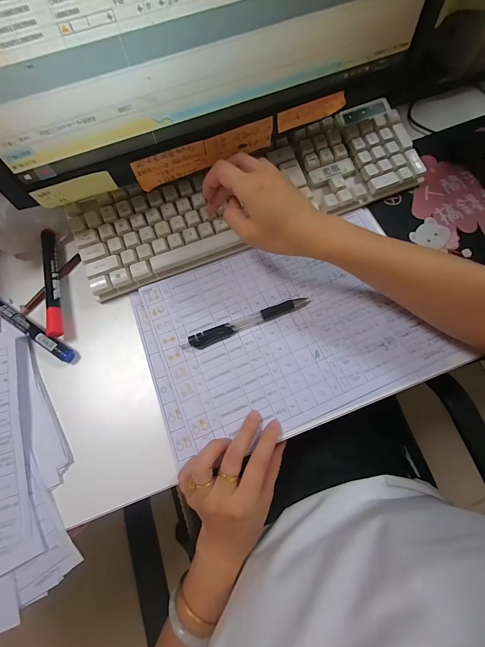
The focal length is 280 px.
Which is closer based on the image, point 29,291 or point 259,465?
point 259,465

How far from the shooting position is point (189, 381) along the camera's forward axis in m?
0.304

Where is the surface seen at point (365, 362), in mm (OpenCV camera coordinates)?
(131, 41, 302)

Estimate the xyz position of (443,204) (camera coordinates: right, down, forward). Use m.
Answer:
(0.254, -0.150, 0.360)

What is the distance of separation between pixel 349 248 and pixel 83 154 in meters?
0.262

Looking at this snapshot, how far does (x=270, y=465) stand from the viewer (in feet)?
0.955

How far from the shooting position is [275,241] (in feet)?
0.902

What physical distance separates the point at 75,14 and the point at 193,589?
485 millimetres

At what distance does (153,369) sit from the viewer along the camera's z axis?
0.311 m

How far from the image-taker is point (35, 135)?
0.787 feet

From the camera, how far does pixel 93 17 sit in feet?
0.649

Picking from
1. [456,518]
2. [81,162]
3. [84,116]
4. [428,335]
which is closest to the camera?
[456,518]

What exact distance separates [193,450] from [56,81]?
13.02 inches

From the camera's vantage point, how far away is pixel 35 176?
0.267 m

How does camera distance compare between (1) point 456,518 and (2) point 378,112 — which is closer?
(1) point 456,518

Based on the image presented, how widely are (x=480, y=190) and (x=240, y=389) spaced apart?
39.1 cm

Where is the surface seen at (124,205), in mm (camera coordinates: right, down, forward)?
(-138, -138, 333)

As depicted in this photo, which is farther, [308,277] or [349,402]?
[308,277]

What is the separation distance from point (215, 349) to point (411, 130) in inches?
16.68

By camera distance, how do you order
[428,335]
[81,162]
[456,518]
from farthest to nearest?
1. [428,335]
2. [81,162]
3. [456,518]

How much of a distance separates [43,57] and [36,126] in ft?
0.165

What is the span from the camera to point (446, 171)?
37.6 centimetres

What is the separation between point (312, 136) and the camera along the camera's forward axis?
35.1 centimetres
